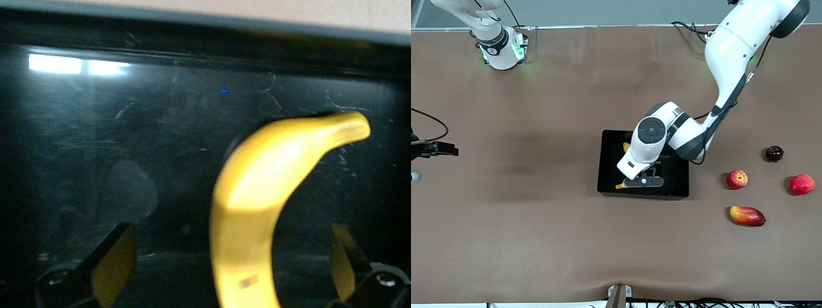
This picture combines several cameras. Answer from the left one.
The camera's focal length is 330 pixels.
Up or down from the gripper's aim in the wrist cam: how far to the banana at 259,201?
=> up: 18 millimeters
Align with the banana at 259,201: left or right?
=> right
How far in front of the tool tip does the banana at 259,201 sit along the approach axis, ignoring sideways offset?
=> 11 millimeters
